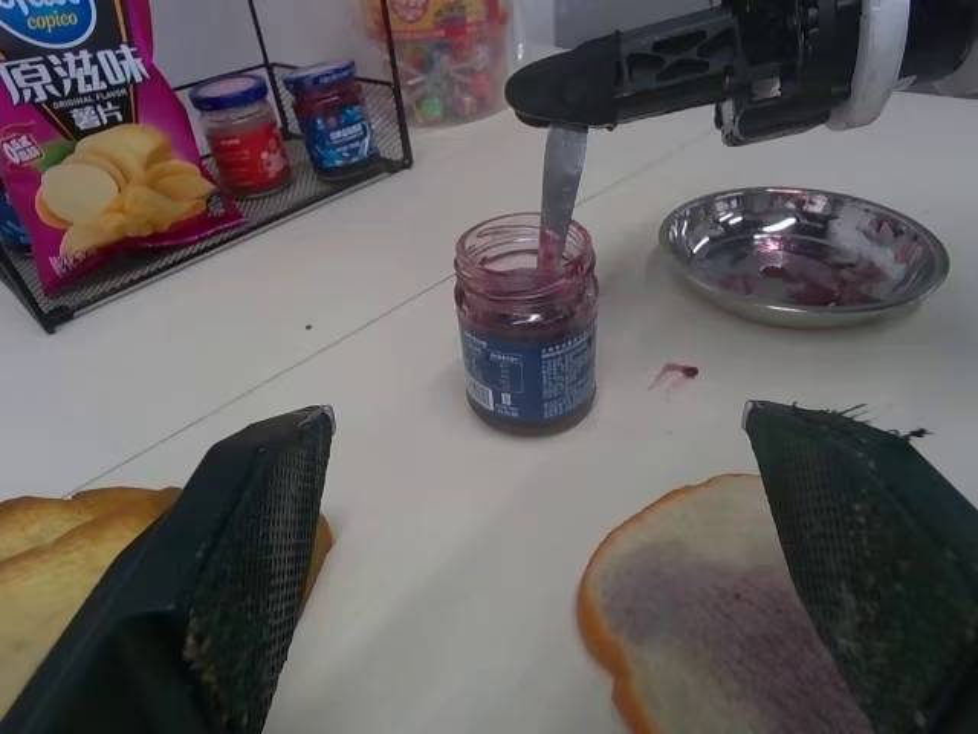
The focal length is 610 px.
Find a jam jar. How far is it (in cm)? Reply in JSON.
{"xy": [527, 317], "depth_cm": 21.5}
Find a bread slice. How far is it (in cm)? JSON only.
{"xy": [691, 612], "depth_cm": 17.6}
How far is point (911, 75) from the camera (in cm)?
18.5
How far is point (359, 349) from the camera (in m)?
0.312
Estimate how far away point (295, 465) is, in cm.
8.4
